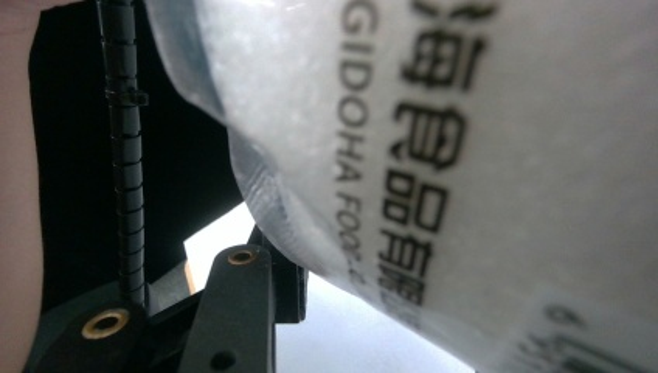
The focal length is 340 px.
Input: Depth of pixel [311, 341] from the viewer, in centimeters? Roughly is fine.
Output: The estimated depth of pixel [311, 341] from the camera is 24cm.
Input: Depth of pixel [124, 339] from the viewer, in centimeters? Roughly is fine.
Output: The estimated depth of pixel [124, 339] from the camera is 6cm.
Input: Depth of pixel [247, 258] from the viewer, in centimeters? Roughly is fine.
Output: The estimated depth of pixel [247, 258] from the camera is 8cm.
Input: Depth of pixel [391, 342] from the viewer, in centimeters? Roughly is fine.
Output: The estimated depth of pixel [391, 342] from the camera is 22cm.
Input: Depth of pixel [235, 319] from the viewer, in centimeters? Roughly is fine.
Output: The estimated depth of pixel [235, 319] from the camera is 7cm.
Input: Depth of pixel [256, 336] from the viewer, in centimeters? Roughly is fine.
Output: The estimated depth of pixel [256, 336] from the camera is 6cm.
